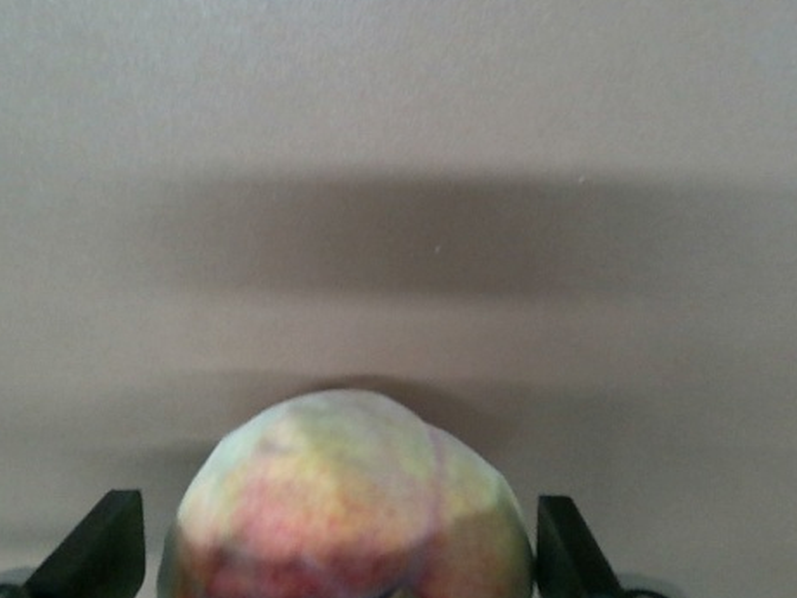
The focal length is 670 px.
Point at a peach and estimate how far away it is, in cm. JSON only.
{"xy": [337, 502], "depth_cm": 12.4}
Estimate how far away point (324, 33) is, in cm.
15.3
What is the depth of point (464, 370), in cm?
17.5
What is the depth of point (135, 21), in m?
0.152
